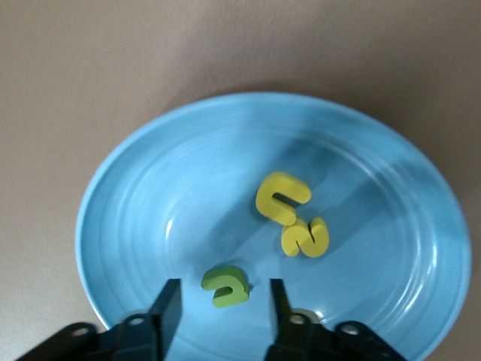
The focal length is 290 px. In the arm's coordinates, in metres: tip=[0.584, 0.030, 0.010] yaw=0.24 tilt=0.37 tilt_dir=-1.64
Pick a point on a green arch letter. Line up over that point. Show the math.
Green arch letter: at (225, 286)
Where the gripper would land: (225, 289)
Gap right in the picture ≈ 0.000 m
Gap up in the picture ≈ -0.002 m
Picture right, in the arm's axes = (cos(yaw), sin(yaw)) = (cos(0.24), sin(0.24)) = (0.971, 0.238)
Picture up, in the arm's axes = (-sin(yaw), cos(yaw)) = (-0.238, 0.971)
Move = gap right × picture right + gap up × picture up = 0.000 × (0.971, 0.238) + (-0.002) × (-0.238, 0.971) = (0.000, -0.002) m
New position = tip + move = (0.584, 0.030) + (0.000, -0.002) = (0.584, 0.028) m
Distance to move = √(0.000² + (-0.002)²) = 0.002 m
Already lined up (within 0.02 m)? 0.002 < 0.02, so yes
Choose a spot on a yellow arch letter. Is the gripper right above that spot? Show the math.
Yellow arch letter: at (268, 198)
Where the gripper would land: (225, 289)
Gap right in the picture ≈ 0.024 m
Gap up in the picture ≈ 0.060 m
Picture right, in the arm's axes = (cos(yaw), sin(yaw)) = (cos(0.24), sin(0.24)) = (0.971, 0.238)
Picture up, in the arm's axes = (-sin(yaw), cos(yaw)) = (-0.238, 0.971)
Move = gap right × picture right + gap up × picture up = 0.024 × (0.971, 0.238) + 0.060 × (-0.238, 0.971) = (0.009, 0.064) m
New position = tip + move = (0.584, 0.030) + (0.009, 0.064) = (0.593, 0.094) m
Distance to move = √(0.009² + 0.064²) = 0.065 m
Lined up (within 0.02 m)? 0.065 ≥ 0.02, so no
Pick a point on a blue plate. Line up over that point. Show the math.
Blue plate: at (135, 203)
Where the gripper would land: (225, 289)
Gap right in the picture ≈ -0.046 m
Gap up in the picture ≈ 0.053 m
Picture right, in the arm's axes = (cos(yaw), sin(yaw)) = (cos(0.24), sin(0.24)) = (0.971, 0.238)
Picture up, in the arm's axes = (-sin(yaw), cos(yaw)) = (-0.238, 0.971)
Move = gap right × picture right + gap up × picture up = -0.046 × (0.971, 0.238) + 0.053 × (-0.238, 0.971) = (-0.057, 0.041) m
New position = tip + move = (0.584, 0.030) + (-0.057, 0.041) = (0.527, 0.071) m
Distance to move = √((-0.057)² + 0.041²) = 0.070 m
Already lined up (within 0.02 m)? 0.070 ≥ 0.02, so no
